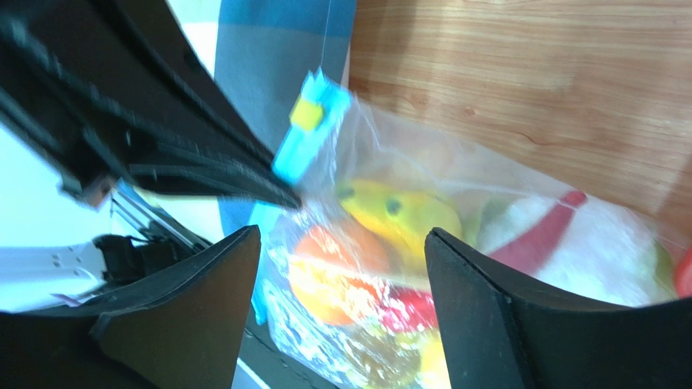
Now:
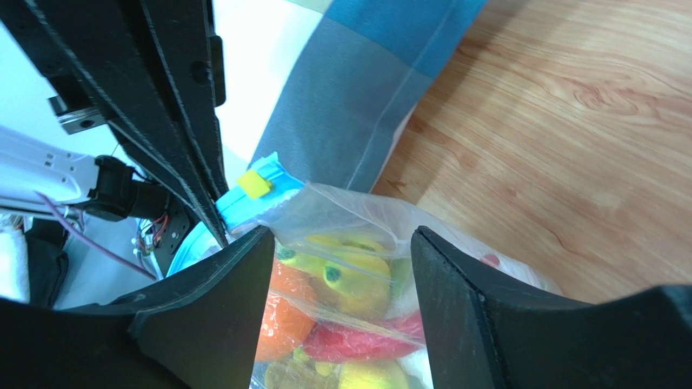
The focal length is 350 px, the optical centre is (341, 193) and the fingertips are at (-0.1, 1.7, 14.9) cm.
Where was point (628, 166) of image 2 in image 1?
[565, 40]
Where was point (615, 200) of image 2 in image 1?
[565, 78]
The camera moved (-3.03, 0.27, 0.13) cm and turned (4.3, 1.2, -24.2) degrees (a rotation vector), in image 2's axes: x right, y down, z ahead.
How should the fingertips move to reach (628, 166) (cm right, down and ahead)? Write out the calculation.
In image 1: (565, 40)
Lens distortion: small
Corrected for the turn = (565, 40) rotated by (-4.3, -1.2, 24.2) degrees = (587, 170)
Shift in x = 587 - 628 = -41 px
Pixels from centre = 587 - 341 = 246 px
Depth = (focal length * move right - pixels from centre * move ahead) / shift = (350 * (-3.03) - 246 * 0.13) / (-41) = (-1060.5 - 31.98) / (-41) = -1092.48 / (-41) = 26.6 cm
Right of the camera: about 22.1 cm
Down from the camera: about -2.1 cm
From the fingertips = (right, down, depth) - fingertips = (22.1, -2.1, 26.6) - (-0.1, 1.7, 14.9) = (22.2, -3.8, 11.7) cm
Between the fingers? no
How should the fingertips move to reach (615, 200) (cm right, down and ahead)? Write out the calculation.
In image 1: (565, 78)
Lens distortion: small
Corrected for the turn = (565, 78) rotated by (-4.3, -1.2, 24.2) degrees = (574, 204)
Shift in x = 574 - 615 = -41 px
Pixels from centre = 574 - 341 = 233 px
Depth = (focal length * move right - pixels from centre * move ahead) / shift = (350 * (-3.03) - 233 * 0.13) / (-41) = (-1060.5 - 30.29) / (-41) = -1090.79 / (-41) = 26.6 cm
Right of the camera: about 21.1 cm
Down from the camera: about 0.5 cm
From the fingertips = (right, down, depth) - fingertips = (21.1, 0.5, 26.6) - (-0.1, 1.7, 14.9) = (21.2, -1.2, 11.7) cm
Between the fingers? no
